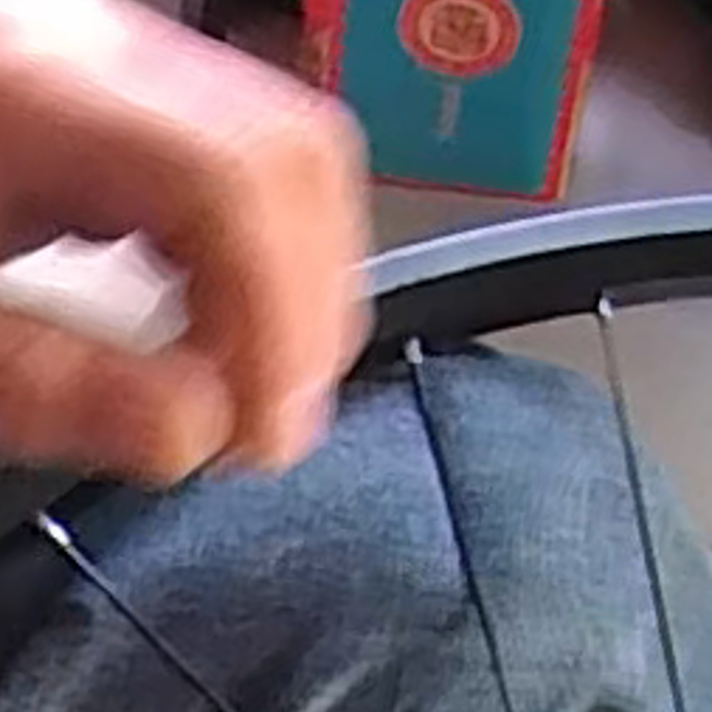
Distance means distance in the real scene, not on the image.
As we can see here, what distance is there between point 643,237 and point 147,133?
15.1 cm

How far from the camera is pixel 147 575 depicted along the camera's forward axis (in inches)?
14.03

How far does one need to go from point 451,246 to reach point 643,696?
0.113 m

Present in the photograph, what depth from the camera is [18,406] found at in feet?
0.915

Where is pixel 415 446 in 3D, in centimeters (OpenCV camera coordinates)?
(1.3, 2.0, 36.5)

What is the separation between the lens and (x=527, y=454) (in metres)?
0.366

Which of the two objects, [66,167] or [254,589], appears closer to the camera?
[66,167]

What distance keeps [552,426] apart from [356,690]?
74 millimetres

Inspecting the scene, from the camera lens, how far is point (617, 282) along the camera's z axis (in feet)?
1.246

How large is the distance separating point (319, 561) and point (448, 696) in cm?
4.0

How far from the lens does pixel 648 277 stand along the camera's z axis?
379 millimetres

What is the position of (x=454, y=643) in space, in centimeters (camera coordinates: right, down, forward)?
(2.1, 6.1, 34.9)

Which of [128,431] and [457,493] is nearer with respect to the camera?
[128,431]

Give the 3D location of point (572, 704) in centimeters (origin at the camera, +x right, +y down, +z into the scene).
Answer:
(4.9, 7.8, 36.6)

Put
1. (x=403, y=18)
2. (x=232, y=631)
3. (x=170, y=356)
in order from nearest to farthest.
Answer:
(x=170, y=356) < (x=232, y=631) < (x=403, y=18)

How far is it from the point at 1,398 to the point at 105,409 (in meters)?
0.018

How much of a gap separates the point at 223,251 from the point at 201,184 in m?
0.012

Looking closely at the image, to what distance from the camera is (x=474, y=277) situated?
0.382 metres

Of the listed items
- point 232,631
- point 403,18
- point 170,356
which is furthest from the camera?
point 403,18

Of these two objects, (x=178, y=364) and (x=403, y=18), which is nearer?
(x=178, y=364)

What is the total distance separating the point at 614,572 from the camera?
1.199ft

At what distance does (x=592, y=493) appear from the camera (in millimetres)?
368

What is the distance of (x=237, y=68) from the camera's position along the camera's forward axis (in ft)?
0.969
